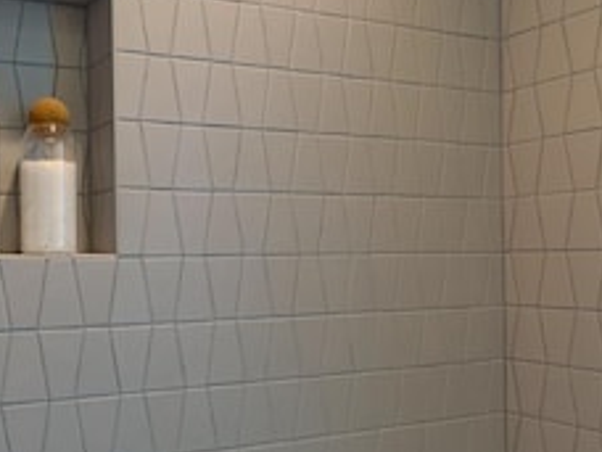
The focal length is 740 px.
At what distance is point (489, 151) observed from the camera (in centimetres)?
147

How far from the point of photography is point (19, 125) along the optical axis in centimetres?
103

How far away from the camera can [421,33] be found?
138cm

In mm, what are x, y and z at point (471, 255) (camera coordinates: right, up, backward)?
(280, -54, -1442)

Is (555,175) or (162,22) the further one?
(555,175)

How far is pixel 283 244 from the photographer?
119 centimetres

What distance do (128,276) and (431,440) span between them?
64cm

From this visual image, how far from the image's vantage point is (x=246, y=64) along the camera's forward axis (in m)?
1.16

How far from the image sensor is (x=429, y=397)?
1.37 meters

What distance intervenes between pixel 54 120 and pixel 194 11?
0.27 m

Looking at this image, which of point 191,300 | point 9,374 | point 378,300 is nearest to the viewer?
point 9,374

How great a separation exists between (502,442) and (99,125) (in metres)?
0.94

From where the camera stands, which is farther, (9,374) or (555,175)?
(555,175)

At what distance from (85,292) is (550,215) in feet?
2.70

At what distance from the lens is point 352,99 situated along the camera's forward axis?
129 centimetres

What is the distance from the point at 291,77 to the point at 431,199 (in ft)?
1.14

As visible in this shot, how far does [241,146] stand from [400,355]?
0.46 m

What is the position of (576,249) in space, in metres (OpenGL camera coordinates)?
(0.43, -0.04, -1.38)

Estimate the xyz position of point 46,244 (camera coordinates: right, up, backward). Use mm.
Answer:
(-353, -25, -976)

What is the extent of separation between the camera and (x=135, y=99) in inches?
40.9

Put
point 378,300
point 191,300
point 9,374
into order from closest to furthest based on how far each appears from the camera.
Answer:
1. point 9,374
2. point 191,300
3. point 378,300

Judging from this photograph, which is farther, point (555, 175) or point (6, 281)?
point (555, 175)

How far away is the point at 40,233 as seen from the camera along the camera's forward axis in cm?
97
